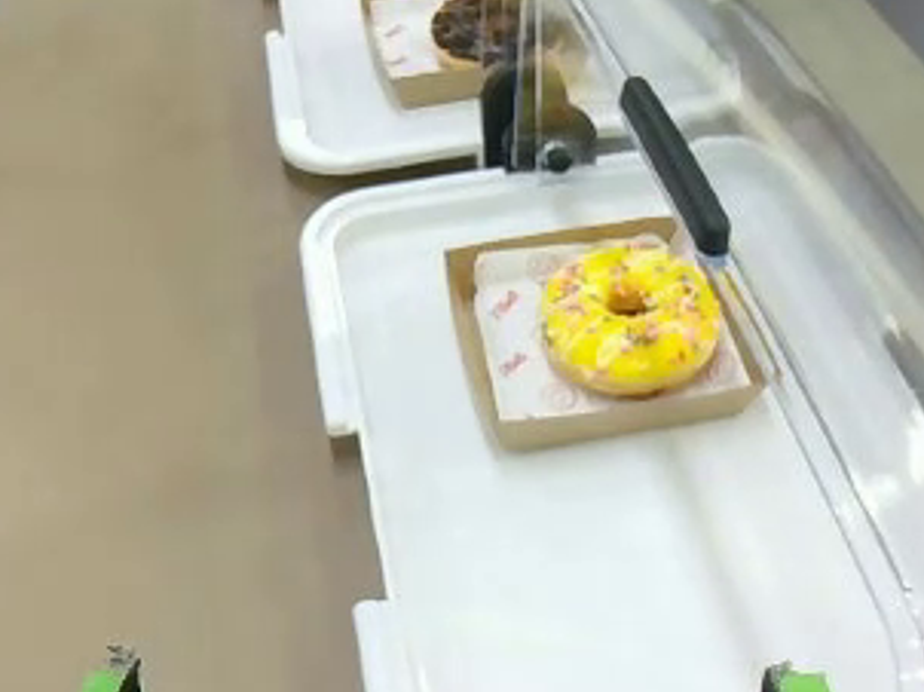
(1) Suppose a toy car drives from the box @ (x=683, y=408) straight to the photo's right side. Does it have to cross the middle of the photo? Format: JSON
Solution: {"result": "no"}
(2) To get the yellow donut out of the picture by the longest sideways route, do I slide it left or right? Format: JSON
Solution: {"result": "left"}
